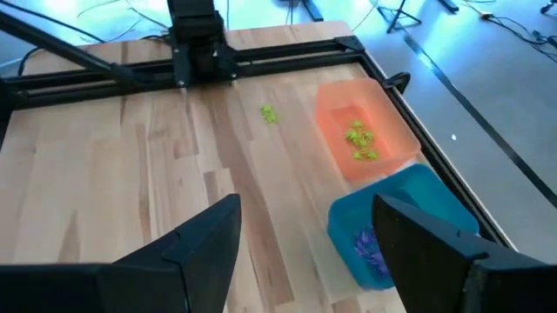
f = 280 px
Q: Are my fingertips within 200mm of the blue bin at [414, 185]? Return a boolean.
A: False
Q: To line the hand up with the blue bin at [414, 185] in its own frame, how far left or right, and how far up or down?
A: Right: 207mm, down: 155mm
